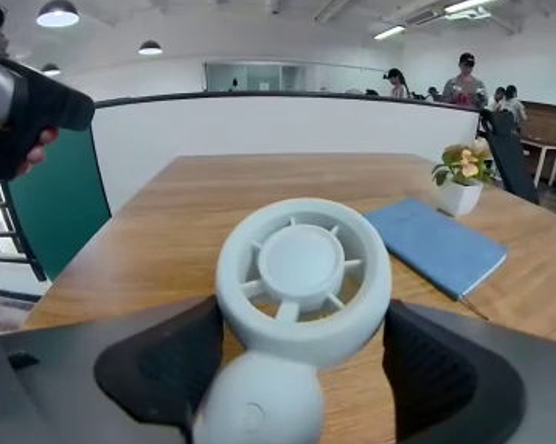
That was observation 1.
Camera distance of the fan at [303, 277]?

The distance between the lens and the fan at [303, 277] is 0.09 meters.

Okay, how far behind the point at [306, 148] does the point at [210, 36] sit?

The point at [210, 36] sits deeper in the scene than the point at [306, 148], by 3.65 meters.

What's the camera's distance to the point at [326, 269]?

The camera is separated from the point at [326, 269] by 0.08 meters.

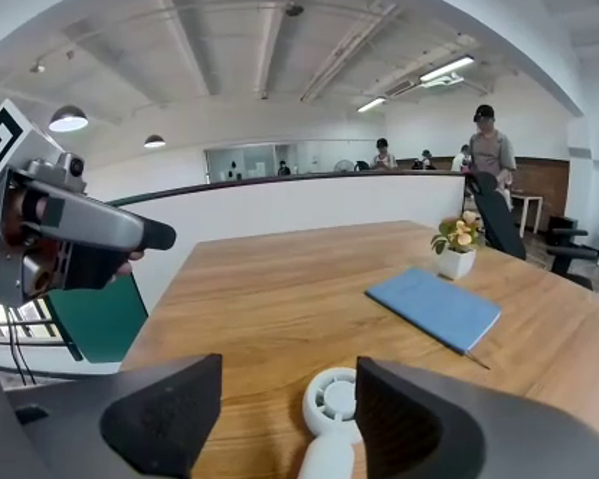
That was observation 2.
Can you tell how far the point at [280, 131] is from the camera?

The camera sees the point at [280, 131] at a depth of 5.69 meters.

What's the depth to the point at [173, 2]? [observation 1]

The depth of the point at [173, 2] is 3.93 meters.

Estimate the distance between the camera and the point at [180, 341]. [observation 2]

The camera's distance to the point at [180, 341] comes out to 0.30 meters.

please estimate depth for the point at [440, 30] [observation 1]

The point at [440, 30] sits 3.64 meters from the camera.

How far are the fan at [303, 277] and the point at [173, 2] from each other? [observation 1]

The 3D distance between the fan at [303, 277] and the point at [173, 2] comes to 6.87 meters.

